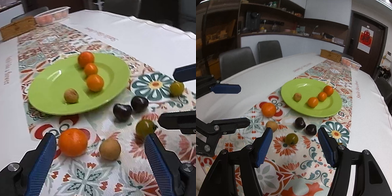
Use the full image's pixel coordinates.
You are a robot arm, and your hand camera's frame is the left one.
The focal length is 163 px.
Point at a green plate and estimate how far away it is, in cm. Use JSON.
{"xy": [60, 83], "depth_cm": 35.7}
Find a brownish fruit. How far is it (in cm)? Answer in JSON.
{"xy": [71, 95], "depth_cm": 28.3}
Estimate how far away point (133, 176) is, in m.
0.177
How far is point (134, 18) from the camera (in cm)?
74.1
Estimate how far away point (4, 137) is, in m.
0.260
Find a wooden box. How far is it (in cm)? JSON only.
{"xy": [17, 29], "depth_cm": 94.1}
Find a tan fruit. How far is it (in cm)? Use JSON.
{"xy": [110, 148], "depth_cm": 19.1}
